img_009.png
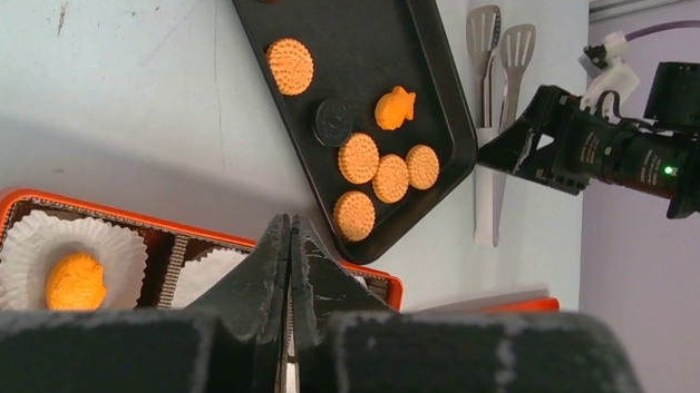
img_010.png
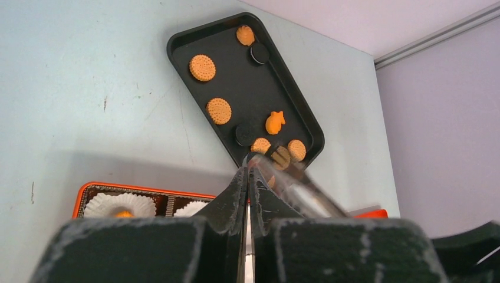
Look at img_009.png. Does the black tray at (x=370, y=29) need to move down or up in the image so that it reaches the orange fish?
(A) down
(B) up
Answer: A
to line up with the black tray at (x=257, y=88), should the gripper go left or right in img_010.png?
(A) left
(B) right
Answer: B
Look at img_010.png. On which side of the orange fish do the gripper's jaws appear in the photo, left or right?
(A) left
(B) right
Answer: A
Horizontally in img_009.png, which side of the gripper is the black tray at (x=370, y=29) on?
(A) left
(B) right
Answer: B
